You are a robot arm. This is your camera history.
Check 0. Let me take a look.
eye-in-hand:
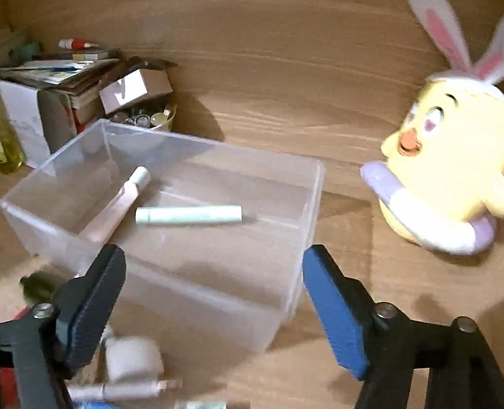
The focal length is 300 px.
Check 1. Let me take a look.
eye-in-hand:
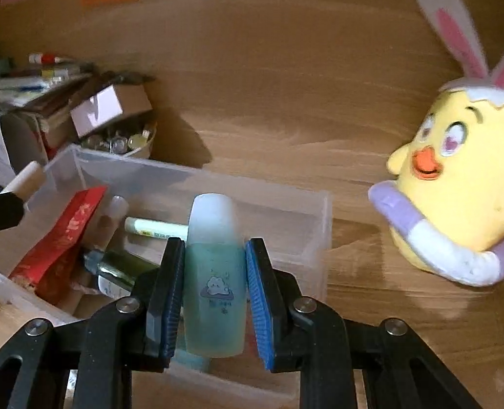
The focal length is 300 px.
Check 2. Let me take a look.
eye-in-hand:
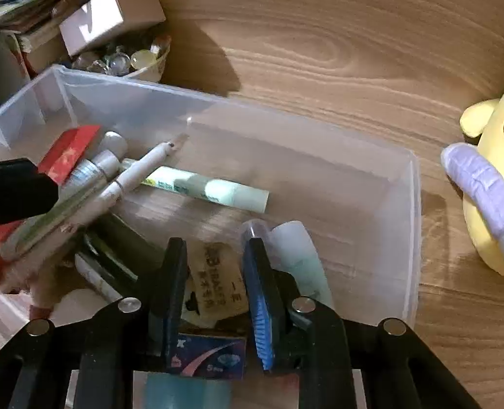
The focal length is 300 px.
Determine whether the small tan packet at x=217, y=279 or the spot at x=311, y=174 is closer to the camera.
Should be the small tan packet at x=217, y=279.

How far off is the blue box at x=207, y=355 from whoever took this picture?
I'd estimate 13.0 cm.

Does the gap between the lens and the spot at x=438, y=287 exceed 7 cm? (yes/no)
Yes.

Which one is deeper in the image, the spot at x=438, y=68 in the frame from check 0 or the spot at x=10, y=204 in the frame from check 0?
The spot at x=438, y=68 in the frame from check 0 is the more distant one.

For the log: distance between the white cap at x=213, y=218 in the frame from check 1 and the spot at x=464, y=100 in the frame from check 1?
About 22.0 cm, straight-line.

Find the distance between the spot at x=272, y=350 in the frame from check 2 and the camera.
Maybe 7.1 cm.

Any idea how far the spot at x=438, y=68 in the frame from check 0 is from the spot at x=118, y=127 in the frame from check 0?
38.8 cm or so.

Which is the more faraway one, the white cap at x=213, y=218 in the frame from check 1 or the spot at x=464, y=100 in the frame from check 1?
The spot at x=464, y=100 in the frame from check 1 is deeper.

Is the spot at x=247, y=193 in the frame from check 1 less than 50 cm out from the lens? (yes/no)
Yes.

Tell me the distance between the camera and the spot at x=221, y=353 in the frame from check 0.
I'd say 21.2 cm.

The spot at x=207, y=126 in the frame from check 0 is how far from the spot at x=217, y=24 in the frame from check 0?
Close to 15.0 cm.

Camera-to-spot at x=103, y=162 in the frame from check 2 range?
Roughly 16.1 cm from the viewpoint.

